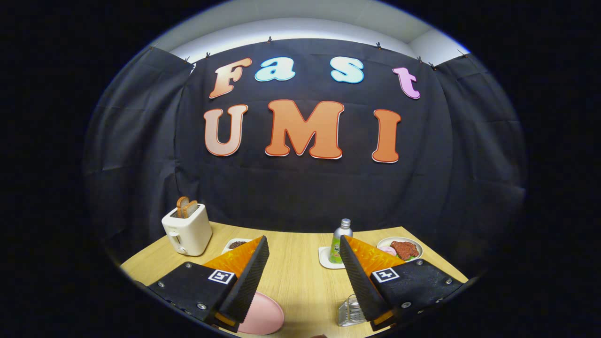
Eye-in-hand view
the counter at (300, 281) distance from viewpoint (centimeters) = 35.0
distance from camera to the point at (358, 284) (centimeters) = 7.2
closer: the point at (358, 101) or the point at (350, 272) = point at (350, 272)
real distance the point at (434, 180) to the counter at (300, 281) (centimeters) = 87.8
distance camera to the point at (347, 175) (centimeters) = 69.1
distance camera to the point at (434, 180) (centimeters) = 65.0
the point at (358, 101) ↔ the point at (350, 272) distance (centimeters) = 75.3
